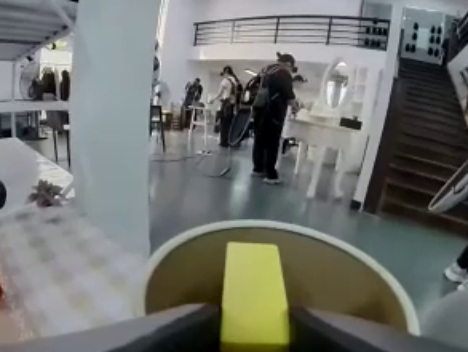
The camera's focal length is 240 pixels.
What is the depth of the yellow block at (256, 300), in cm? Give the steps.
Actual size ≈ 3.1 cm
Endpoints: (222, 300), (286, 300)
Size in the image = 286 − 222 = 64 px
Depth = focal length × actual size ÷ size in the image = 240 × 3.1 ÷ 64 = 11.6 cm
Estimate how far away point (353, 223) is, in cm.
201.8
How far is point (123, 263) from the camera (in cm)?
40.2
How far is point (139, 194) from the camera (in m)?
0.984
